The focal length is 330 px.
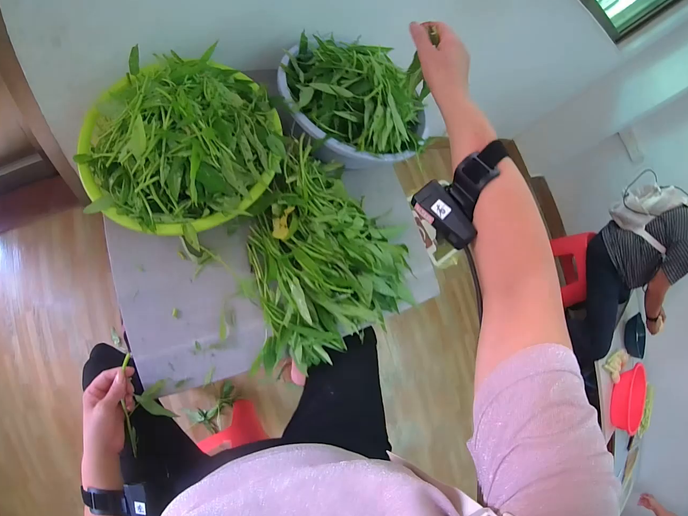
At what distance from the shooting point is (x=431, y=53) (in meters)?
0.311

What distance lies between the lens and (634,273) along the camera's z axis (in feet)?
3.186

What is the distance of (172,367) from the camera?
0.414 m

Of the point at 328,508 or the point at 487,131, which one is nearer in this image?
the point at 328,508

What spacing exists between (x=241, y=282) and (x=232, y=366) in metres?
0.129

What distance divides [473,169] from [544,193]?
74.76 inches

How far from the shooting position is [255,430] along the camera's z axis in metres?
0.745

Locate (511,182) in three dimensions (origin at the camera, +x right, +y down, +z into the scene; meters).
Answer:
(0.157, -0.070, 0.272)

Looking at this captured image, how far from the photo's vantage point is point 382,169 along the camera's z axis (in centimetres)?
66.9

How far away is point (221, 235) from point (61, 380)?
685 mm

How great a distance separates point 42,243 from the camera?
660mm

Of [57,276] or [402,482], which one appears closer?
[402,482]

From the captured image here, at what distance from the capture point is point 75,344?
0.662 metres

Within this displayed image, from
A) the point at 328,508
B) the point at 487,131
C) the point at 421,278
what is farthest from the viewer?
the point at 421,278

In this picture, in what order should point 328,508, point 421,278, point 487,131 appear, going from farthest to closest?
point 421,278 > point 487,131 > point 328,508

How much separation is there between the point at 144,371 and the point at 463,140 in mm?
511

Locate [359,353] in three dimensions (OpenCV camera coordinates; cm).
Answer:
(2.8, 16.4, 54.9)

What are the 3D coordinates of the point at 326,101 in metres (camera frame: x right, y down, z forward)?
(-0.026, -0.250, 0.483)

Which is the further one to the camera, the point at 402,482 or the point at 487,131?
the point at 487,131

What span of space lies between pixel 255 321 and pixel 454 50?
18.53 inches

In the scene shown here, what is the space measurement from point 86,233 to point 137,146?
28.85 inches

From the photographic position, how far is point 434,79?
316 millimetres

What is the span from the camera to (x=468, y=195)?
0.983 ft
